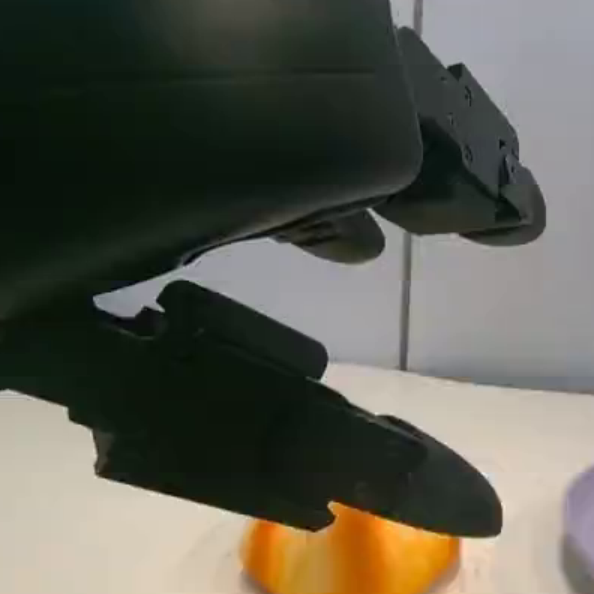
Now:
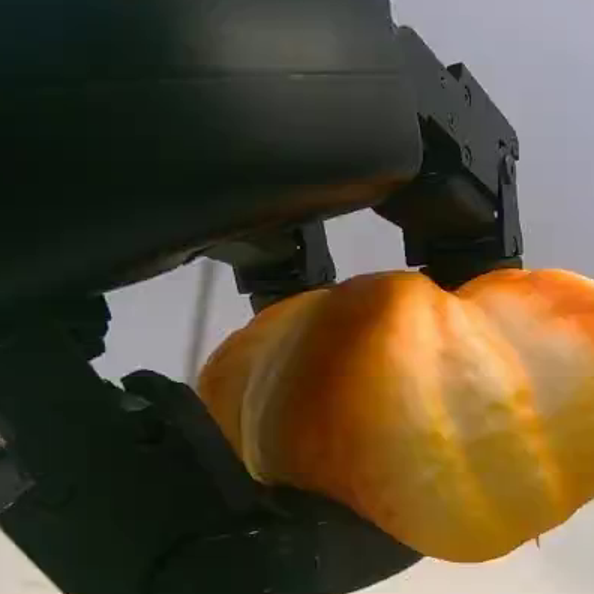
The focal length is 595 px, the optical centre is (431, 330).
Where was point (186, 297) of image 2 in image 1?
[397, 269]
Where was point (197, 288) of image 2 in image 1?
[404, 261]
